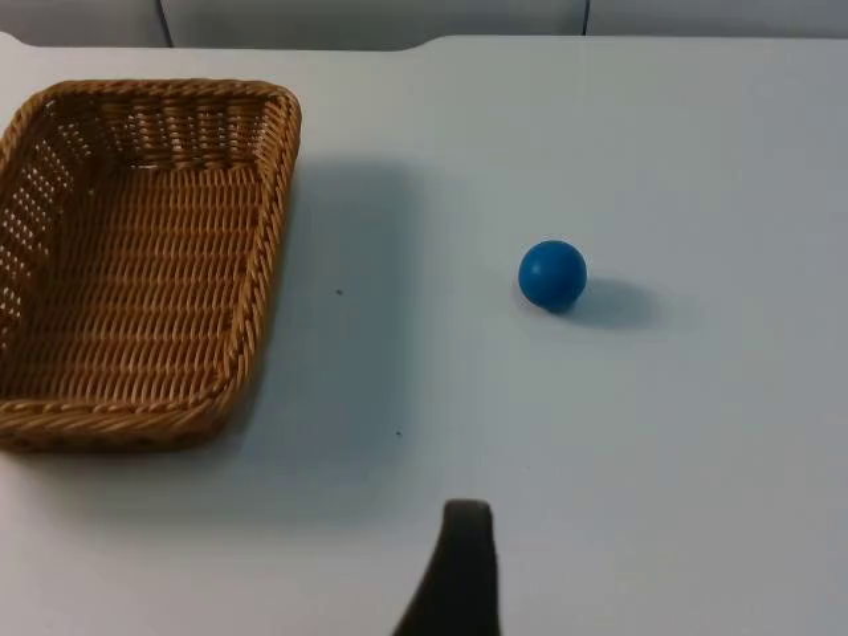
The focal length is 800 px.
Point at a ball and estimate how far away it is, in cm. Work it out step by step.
Location: (553, 274)
Opposite edges: (521, 260), (585, 288)
Span in the image = sqrt((585 - 521)**2 + (288 - 260)**2) = 70 px
Real span ~ 4.4 cm
Distance = focal length * real span / span in the image = 800 * 4.4 / 70 = 50.3 cm
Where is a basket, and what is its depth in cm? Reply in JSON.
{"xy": [134, 266], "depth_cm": 54.4}
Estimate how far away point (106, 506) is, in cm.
43.8
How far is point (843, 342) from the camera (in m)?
0.50
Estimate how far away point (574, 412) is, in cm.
47.2
